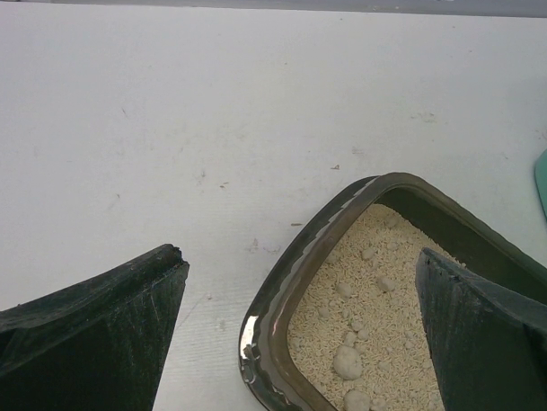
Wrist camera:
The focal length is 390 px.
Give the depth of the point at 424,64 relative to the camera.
~56.2cm
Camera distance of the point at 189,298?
~40.8cm
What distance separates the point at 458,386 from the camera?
~9.8cm
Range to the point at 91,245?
~42.8cm
